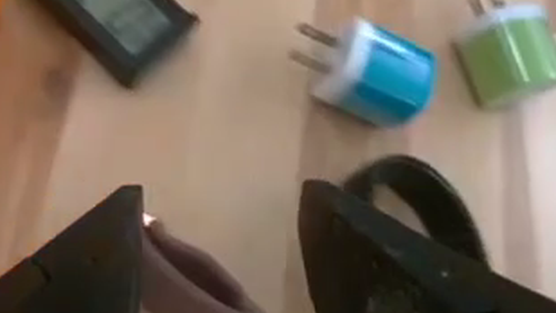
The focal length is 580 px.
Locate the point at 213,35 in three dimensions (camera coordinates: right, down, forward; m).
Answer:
(-0.026, -0.048, 0.225)

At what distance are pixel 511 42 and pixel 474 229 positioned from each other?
7.8cm

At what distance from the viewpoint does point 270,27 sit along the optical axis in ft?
0.778

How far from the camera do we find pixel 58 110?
0.192 m

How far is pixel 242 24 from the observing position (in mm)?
233

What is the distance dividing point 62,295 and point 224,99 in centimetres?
16.2

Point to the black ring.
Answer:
(414, 202)

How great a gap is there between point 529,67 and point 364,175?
3.30 inches

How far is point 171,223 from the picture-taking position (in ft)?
0.650

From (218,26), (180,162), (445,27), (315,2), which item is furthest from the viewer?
(445,27)

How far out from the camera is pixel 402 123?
0.750 ft

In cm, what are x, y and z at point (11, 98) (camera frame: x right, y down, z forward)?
(-9.1, -2.0, 18.7)

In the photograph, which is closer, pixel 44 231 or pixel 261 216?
pixel 44 231

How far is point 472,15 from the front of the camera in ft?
0.931

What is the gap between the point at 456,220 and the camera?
226mm

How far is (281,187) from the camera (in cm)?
21.9

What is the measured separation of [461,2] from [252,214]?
0.150m

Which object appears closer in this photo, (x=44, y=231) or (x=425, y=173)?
(x=44, y=231)
